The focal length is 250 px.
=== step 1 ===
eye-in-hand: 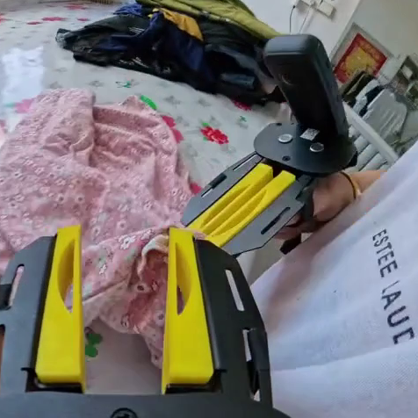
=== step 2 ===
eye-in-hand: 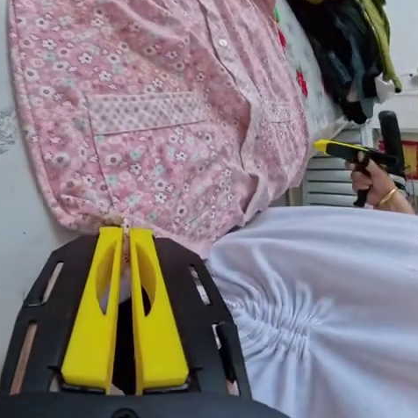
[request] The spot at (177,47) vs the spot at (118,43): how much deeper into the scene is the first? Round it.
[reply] ~5 cm
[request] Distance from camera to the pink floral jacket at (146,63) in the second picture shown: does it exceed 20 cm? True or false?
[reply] true
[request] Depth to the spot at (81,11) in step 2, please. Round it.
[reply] ~22 cm
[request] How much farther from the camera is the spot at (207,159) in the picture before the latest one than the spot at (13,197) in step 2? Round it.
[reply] 50 cm
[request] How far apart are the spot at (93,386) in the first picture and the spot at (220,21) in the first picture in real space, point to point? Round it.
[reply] ~128 cm
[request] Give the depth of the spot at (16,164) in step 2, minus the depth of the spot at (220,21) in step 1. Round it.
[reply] -75 cm
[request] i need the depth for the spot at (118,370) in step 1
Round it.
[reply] ~29 cm
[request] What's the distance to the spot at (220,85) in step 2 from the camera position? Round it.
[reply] ~38 cm
